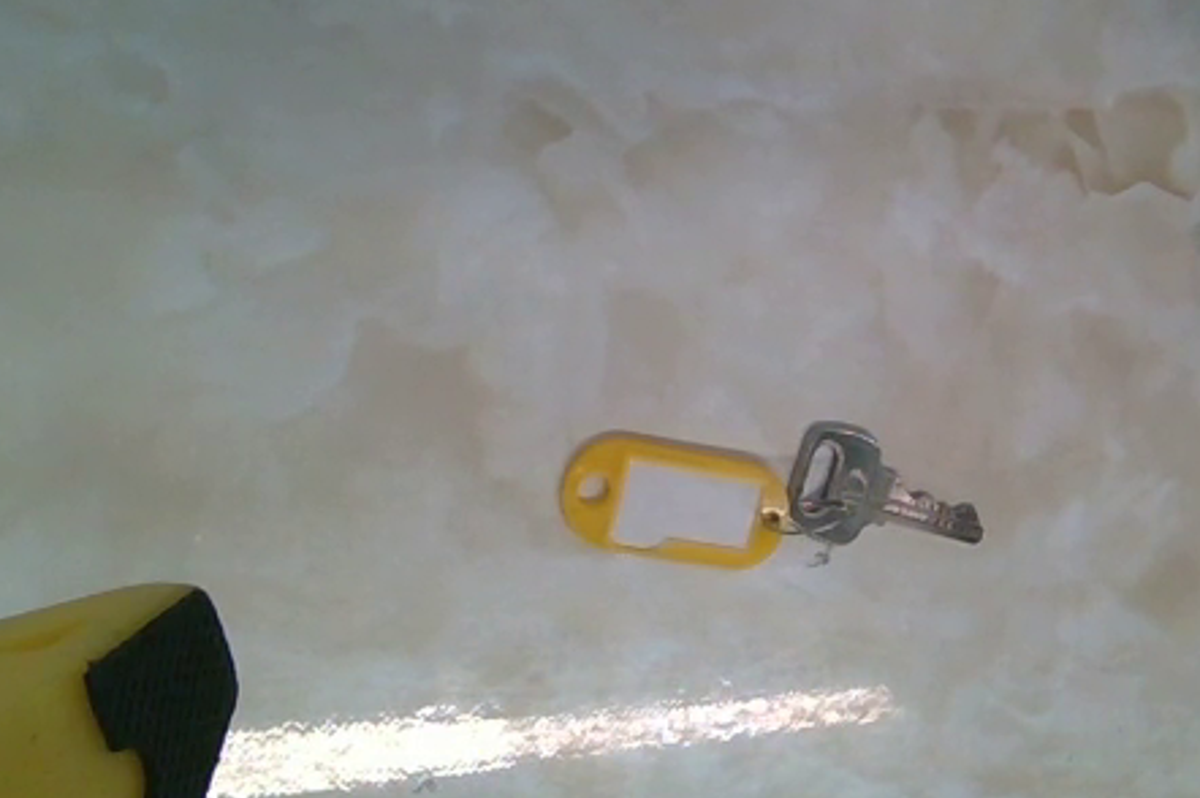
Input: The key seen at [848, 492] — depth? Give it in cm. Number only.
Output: 23.4
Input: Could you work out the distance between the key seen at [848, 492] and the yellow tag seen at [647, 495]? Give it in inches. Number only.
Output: 1.8
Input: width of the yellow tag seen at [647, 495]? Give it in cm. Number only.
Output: 2.3
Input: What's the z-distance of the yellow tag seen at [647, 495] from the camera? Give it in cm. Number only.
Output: 21.4
